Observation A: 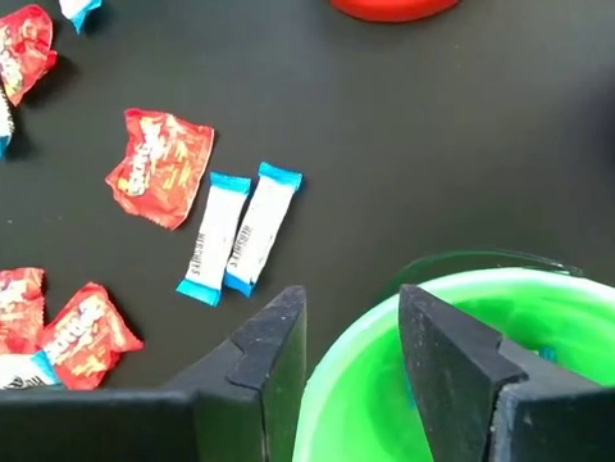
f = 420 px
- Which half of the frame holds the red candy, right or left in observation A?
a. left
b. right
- a
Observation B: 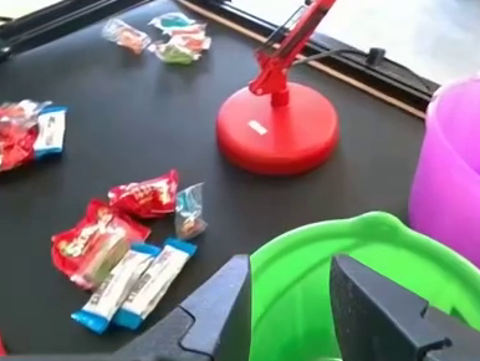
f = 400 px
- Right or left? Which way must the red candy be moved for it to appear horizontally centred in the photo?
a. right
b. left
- a
